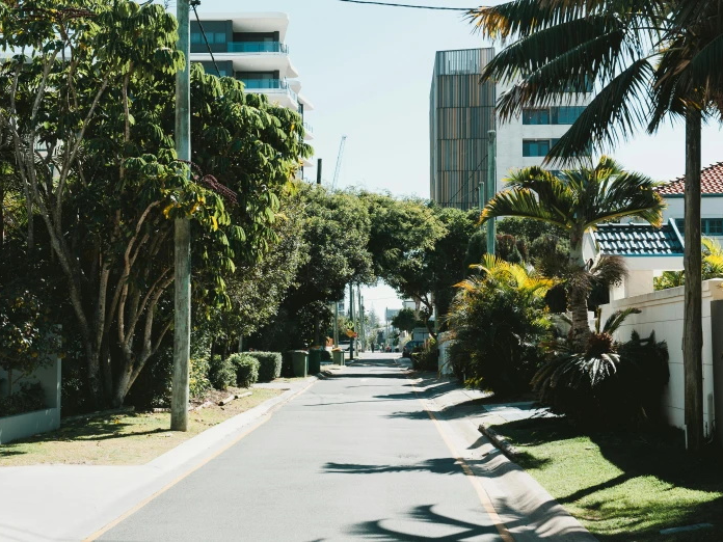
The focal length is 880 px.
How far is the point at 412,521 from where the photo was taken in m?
8.95

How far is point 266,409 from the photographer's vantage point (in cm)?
2335

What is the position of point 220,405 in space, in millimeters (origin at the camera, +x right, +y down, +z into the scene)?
(-3638, 3478, 22765)

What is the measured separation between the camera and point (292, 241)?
29442mm

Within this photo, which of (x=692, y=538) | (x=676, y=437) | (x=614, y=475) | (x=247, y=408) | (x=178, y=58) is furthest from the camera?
(x=247, y=408)

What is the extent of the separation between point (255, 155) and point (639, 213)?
24.9 feet

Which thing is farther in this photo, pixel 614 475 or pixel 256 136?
pixel 256 136

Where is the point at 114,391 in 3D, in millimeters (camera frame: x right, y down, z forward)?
(-5549, 2722, 19828)

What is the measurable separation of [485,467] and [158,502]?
5.20m

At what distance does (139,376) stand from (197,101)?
695 cm

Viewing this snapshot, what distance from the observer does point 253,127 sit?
59.3ft

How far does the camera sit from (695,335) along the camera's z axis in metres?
11.8

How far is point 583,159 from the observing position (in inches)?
522

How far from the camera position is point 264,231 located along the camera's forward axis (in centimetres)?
1905

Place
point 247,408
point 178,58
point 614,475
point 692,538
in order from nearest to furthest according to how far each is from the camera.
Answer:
point 692,538 → point 614,475 → point 178,58 → point 247,408

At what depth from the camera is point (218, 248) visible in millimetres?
18260

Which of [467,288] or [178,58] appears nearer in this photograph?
[178,58]

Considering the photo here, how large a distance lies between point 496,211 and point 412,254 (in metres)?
37.1

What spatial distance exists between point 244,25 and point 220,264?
5498cm

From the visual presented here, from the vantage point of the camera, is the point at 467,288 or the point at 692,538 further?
the point at 467,288

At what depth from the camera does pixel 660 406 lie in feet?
48.1

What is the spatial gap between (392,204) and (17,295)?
132 ft

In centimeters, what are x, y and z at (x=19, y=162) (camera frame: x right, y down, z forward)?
(-638, -203, 1646)
